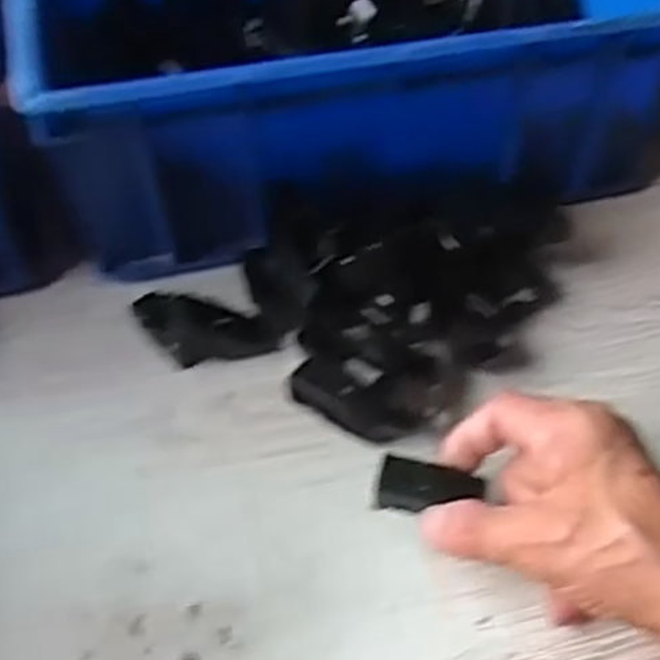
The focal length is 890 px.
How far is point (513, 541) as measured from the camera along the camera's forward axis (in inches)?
13.59

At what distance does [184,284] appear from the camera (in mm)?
494

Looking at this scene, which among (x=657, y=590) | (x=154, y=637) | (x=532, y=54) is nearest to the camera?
(x=657, y=590)

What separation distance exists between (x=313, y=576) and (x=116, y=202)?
8.38 inches

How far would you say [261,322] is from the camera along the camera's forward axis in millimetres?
474

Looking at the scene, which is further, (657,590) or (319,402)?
(319,402)

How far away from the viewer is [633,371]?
18.26 inches

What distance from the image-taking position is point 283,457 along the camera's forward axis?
1.427ft

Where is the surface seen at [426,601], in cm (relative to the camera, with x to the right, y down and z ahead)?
(4.2, 11.8, 38.7)

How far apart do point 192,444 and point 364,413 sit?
0.280 feet

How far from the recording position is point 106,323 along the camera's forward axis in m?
0.49

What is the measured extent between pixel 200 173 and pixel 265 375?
10.7cm

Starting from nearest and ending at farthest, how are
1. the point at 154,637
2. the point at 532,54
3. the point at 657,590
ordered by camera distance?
the point at 657,590
the point at 154,637
the point at 532,54

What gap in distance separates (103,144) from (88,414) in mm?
134

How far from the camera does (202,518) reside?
421 mm

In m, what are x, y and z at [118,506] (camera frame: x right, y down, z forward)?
(-0.097, 0.082, 0.429)

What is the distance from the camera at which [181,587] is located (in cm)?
40.1

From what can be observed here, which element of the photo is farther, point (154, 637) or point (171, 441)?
point (171, 441)

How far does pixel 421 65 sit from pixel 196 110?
10.7 cm

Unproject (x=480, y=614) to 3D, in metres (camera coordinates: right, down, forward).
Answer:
(0.066, 0.124, 0.383)

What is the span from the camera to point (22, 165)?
0.48 meters

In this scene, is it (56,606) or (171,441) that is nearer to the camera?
(56,606)

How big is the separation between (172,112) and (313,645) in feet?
0.80
